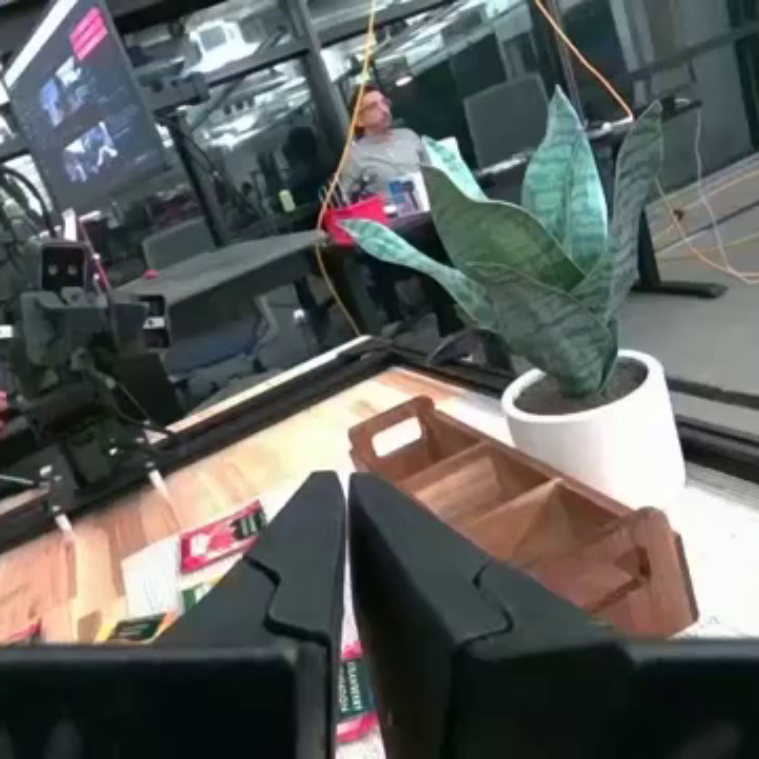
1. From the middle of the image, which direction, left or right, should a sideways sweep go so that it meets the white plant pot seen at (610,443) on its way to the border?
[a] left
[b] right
[b] right
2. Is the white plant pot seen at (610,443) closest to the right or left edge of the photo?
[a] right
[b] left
[a] right
